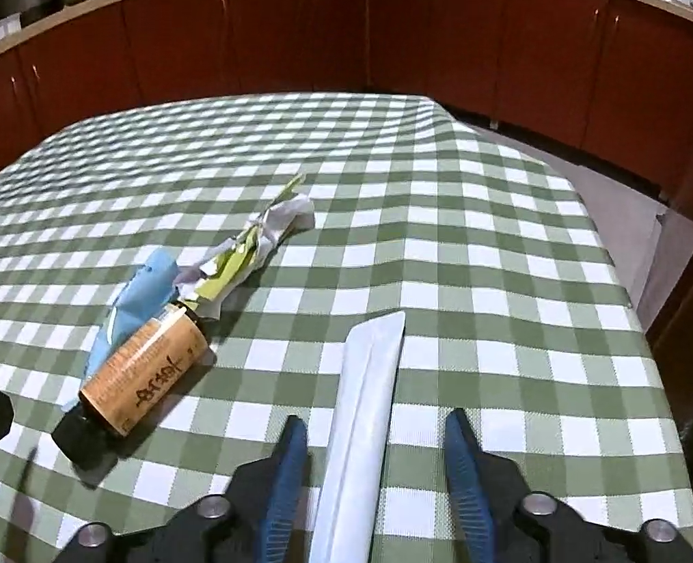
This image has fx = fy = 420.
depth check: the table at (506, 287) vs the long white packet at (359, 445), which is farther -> The table
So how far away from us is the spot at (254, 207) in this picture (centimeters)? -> 23.4 centimeters
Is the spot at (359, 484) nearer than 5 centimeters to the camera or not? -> No
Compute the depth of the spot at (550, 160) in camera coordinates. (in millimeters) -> 1464 millimeters
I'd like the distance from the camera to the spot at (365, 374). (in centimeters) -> 13.5 centimeters
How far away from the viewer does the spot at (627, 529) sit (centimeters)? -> 9.3 centimeters
